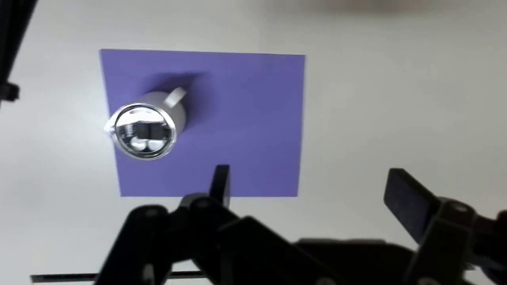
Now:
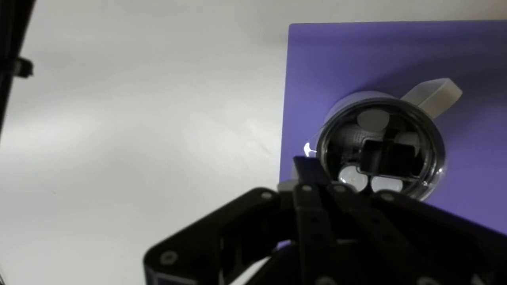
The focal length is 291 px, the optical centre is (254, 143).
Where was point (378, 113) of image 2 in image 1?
[142, 108]
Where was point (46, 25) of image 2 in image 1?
out of view
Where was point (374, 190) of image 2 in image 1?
[150, 148]
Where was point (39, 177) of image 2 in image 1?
out of view
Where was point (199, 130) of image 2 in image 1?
[46, 122]
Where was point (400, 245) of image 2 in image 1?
on the gripper
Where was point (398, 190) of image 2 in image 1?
[161, 146]
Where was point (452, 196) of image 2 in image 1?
[214, 148]
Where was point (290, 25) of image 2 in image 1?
[101, 50]
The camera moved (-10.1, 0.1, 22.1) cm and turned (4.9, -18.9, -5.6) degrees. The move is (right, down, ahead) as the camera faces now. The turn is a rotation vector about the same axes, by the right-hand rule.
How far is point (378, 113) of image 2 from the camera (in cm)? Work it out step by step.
Match in image 1: (142, 108)
Lens distortion: small
With the camera's turn undone = (142, 108) rotated by (-4.9, 18.9, 5.6) degrees = (246, 129)
Parallax in x = 246 − 378 = -132 px
Pixels from centre = 246 − 254 = -8 px
Depth = (focal length × move right − pixels from centre × move ahead) / parallax = (291 × (-10.1) − (-8) × 22.1) / (-132) = (-2939.1 − (-176.8)) / (-132) = -2762.3 / (-132) = 20.9 cm
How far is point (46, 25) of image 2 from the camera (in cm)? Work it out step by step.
Match in image 1: out of view, so can't triangulate
Estimated depth ≈ 37.5 cm
